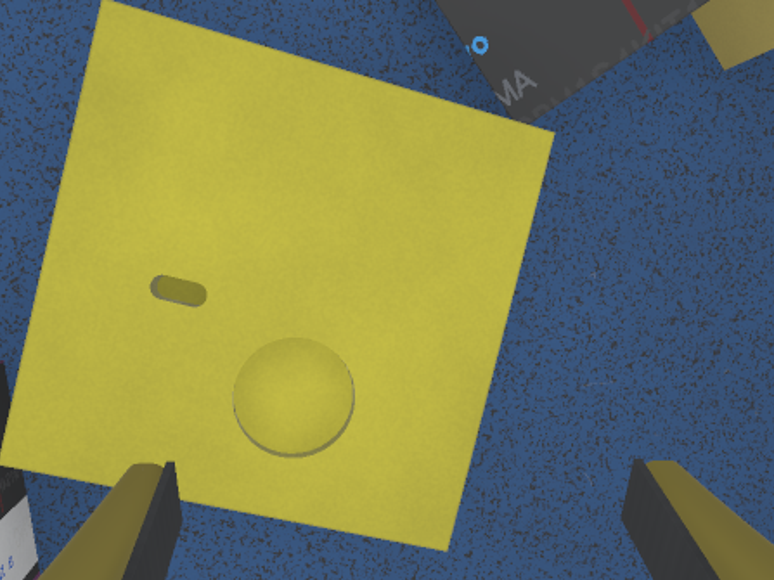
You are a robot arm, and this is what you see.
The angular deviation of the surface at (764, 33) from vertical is 0 degrees.
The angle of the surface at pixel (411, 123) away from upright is 90 degrees.
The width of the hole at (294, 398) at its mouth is 0.024 meters.
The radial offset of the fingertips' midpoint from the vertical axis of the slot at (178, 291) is 0.050 meters.
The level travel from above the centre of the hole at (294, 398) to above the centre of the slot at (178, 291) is 0.030 meters.
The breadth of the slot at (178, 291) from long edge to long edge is 0.005 meters.
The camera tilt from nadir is 10 degrees.
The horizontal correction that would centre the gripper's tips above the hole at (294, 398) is 0.021 meters.
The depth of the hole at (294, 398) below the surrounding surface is 0.004 meters.
